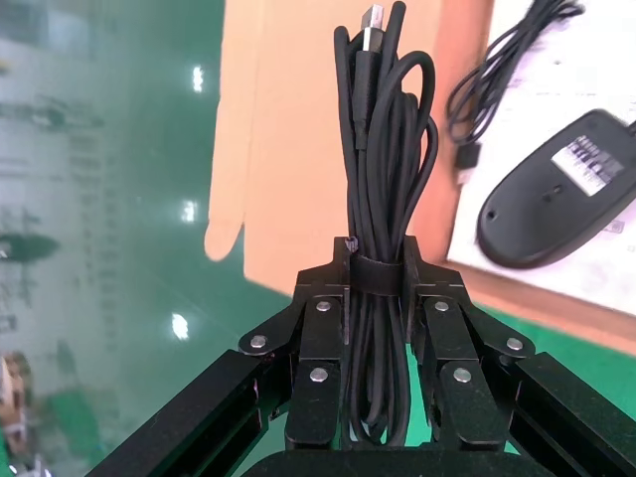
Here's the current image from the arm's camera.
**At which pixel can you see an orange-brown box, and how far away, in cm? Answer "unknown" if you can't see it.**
(257, 139), 41 centimeters

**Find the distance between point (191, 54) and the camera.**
Roughly 56 centimeters from the viewpoint.

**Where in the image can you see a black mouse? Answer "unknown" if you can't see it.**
(564, 190)

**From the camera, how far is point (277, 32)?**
Its depth is about 39 centimeters.

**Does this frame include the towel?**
No.

